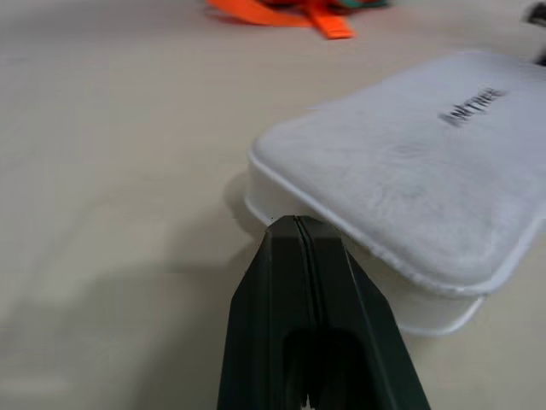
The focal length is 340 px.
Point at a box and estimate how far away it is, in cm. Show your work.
Pixel: (401, 171)
Endpoints: (323, 104), (534, 237)
Size in pixels = √((534 − 323)² + (237 − 104)²) = 249 px
Real size ≈ 8.3 cm
Depth = focal length × real size / size in pixels = 340 × 8.3 / 249 = 11.3 cm
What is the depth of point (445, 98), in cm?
15.0
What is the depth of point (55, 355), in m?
0.096
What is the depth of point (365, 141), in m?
0.117
